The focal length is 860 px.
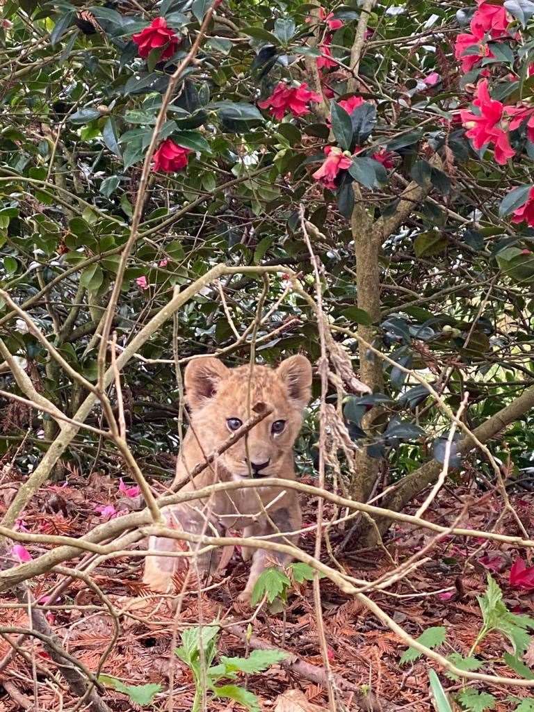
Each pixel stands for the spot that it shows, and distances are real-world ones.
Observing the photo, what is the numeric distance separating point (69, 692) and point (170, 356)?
3467mm

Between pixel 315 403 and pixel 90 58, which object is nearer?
pixel 90 58

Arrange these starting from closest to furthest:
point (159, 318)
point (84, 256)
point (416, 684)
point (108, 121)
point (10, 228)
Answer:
point (159, 318) → point (416, 684) → point (108, 121) → point (84, 256) → point (10, 228)

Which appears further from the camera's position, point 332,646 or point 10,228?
point 10,228

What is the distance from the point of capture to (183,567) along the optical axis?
3994 millimetres

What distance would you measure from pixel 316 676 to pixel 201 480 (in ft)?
4.99

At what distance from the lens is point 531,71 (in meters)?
2.76

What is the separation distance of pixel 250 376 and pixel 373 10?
9.17 ft

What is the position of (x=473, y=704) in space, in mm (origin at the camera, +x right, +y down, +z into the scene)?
(576, 974, 2393)

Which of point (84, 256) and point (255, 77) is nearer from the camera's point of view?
point (255, 77)

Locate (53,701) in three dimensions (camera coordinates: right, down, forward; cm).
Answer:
(-59, 95, 235)

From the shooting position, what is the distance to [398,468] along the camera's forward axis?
18.5ft

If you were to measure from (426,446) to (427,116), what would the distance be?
161cm

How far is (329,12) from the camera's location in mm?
3592

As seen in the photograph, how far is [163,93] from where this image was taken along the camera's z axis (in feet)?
9.37

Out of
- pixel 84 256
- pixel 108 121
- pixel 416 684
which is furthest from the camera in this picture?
pixel 84 256

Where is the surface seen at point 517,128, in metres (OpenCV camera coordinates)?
(0.80, -0.73, 2.74)

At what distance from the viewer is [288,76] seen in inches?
127

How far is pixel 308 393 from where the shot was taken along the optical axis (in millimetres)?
4383

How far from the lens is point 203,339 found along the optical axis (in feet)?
19.0

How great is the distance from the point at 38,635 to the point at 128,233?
2351 millimetres

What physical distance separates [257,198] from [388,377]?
1346 millimetres

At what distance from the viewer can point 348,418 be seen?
11.0ft
